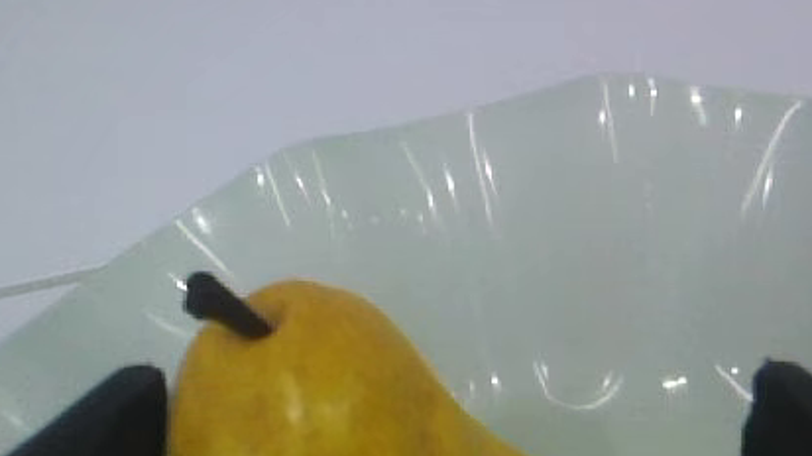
the plate seen at 695,193 distance (gripper tips): 10.8 centimeters
